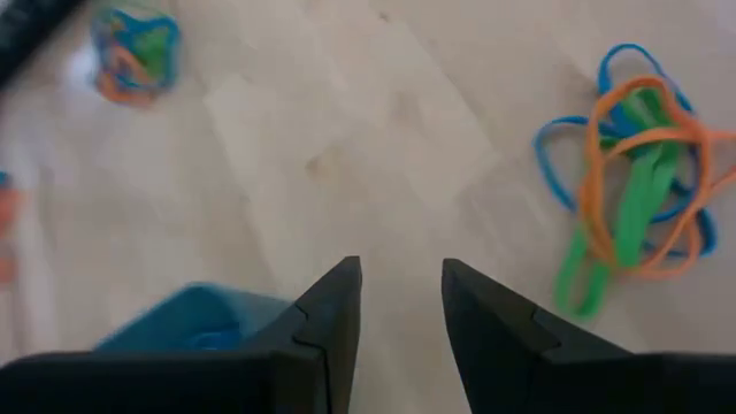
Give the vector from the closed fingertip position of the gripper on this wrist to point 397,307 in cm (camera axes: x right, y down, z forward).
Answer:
(0.3, 3.0, 7.4)

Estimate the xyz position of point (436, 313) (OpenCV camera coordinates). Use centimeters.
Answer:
(3.2, 4.9, 17.5)

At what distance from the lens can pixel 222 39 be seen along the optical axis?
277 millimetres

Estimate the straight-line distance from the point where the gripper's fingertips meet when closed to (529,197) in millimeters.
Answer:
89

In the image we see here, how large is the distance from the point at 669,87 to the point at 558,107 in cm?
4.2

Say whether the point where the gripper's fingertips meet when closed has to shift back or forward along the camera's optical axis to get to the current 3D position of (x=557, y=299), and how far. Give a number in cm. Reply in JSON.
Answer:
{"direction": "forward", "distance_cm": 4.6}

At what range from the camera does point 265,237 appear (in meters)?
0.224

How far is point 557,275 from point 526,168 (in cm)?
4.9

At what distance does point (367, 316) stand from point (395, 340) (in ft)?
0.060

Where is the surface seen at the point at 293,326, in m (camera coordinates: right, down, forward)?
(-0.013, 0.021, 0.065)

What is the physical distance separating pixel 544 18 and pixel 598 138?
2.80 inches

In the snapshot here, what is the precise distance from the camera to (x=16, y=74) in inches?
15.45

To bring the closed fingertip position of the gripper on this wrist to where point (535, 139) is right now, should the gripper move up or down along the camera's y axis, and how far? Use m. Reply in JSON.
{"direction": "up", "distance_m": 0.050}

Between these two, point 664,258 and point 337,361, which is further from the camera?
point 664,258

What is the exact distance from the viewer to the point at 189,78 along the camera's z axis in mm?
283

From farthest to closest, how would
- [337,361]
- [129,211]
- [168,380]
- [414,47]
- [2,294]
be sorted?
[2,294] → [129,211] → [414,47] → [337,361] → [168,380]

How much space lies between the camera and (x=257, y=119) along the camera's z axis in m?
0.246

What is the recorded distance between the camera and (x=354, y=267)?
0.317 ft

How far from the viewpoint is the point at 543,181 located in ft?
0.546

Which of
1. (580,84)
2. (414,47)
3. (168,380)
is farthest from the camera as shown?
(414,47)

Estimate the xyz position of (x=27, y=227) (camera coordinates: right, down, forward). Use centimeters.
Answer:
(-31.0, 1.7, 33.4)

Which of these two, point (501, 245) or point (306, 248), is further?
point (306, 248)

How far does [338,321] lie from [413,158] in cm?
13.8

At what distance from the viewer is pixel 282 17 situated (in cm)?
25.5

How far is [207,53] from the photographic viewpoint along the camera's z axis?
28.0cm

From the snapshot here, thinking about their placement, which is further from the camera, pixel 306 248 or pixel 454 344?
pixel 306 248

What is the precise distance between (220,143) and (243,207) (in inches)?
2.11
